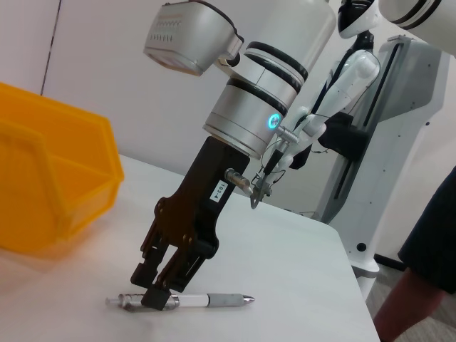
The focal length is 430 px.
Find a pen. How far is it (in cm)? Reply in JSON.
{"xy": [186, 301], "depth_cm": 40.4}
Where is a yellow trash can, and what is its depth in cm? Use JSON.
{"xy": [58, 185], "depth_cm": 36.6}
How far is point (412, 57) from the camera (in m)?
1.858
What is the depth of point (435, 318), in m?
2.426
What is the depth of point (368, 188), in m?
1.940
